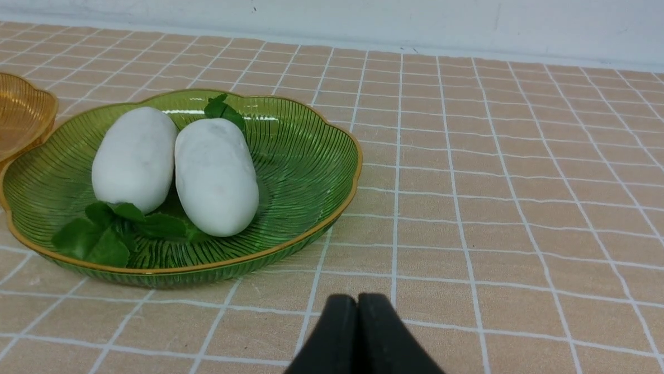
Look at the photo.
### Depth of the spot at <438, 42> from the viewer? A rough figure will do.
Around 70 cm.

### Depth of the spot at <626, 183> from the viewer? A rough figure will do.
Around 44 cm.

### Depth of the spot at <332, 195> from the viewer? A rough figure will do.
Around 37 cm.

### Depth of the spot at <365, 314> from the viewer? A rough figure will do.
Around 10 cm.

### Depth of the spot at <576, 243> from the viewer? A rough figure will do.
Around 36 cm.

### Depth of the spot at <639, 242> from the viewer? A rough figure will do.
Around 37 cm.

